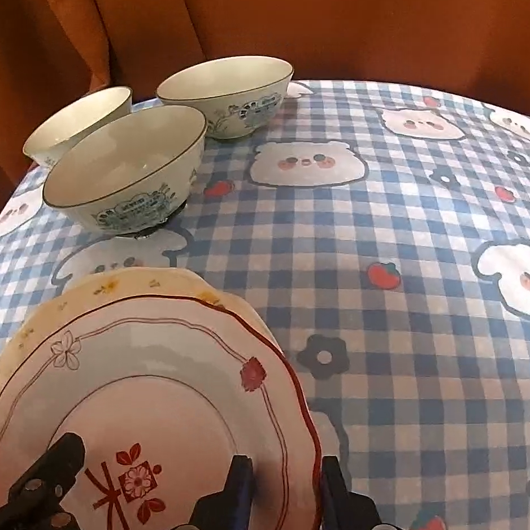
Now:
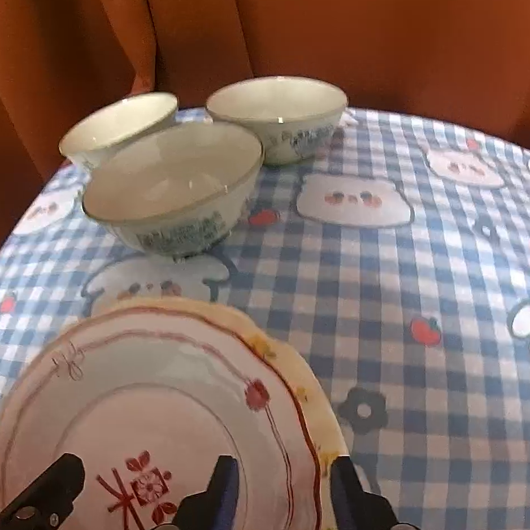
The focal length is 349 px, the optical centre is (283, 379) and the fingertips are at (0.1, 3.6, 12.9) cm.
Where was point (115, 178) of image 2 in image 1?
[72, 167]
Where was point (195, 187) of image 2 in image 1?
[148, 167]
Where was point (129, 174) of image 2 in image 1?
[85, 162]
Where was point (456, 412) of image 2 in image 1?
[423, 352]
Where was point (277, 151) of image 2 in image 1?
[226, 124]
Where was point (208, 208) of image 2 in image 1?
[155, 180]
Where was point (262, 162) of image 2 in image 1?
[210, 135]
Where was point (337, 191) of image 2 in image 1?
[290, 156]
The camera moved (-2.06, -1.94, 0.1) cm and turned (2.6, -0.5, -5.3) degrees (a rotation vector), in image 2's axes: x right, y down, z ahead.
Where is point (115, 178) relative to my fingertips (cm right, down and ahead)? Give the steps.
Match in image 1: (72, 167)
Lens distortion: too large to triangulate
Depth by eye ≈ 20.5 cm
Right of the camera ≈ -12.4 cm
Down from the camera ≈ -15.0 cm
Offset = (right, down, depth) − fingertips = (-12.4, -15.0, 20.5) − (0.1, 3.6, 12.9) = (-12.5, -18.6, 7.6) cm
Would the fingertips close on that exact spot? no
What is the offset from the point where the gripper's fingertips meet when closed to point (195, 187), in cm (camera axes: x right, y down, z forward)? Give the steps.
Match in image 1: (148, 167)
Lens distortion: too large to triangulate
Depth by eye ≈ 22.6 cm
Right of the camera ≈ -6.5 cm
Down from the camera ≈ -14.4 cm
Offset = (right, down, depth) − fingertips = (-6.5, -14.4, 22.6) − (0.1, 3.6, 12.9) = (-6.6, -18.0, 9.7) cm
Would the fingertips close on that exact spot? no
